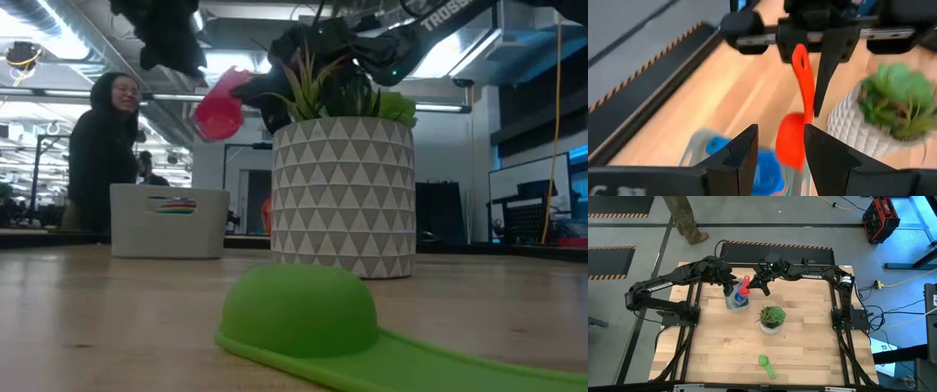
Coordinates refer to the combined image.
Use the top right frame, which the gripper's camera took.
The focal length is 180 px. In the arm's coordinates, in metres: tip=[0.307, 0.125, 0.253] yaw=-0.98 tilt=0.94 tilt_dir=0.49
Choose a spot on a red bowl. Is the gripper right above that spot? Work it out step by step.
Red bowl: pixel (790, 140)
Going straight down, the gripper lands at: (752, 186)
Offset right in the picture ≈ 0.024 m
Offset up in the picture ≈ 0.018 m
Picture right, in the arm's axes = (cos(yaw), sin(yaw)) = (cos(-0.98), sin(-0.98)) = (0.557, -0.830)
Picture up, in the arm's axes = (-sin(yaw), cos(yaw)) = (0.830, 0.557)
Move = offset right × picture right + offset up × picture up = 0.024 × (0.557, -0.830) + 0.018 × (0.830, 0.557) = (0.028, -0.010) m
Goal = tip + move = (0.307, 0.125) + (0.028, -0.010) = (0.335, 0.115) m
Distance to move = √(0.028² + (-0.010)²) = 0.030 m
Lined up (within 0.02 m)? 0.030 ≥ 0.02, so no
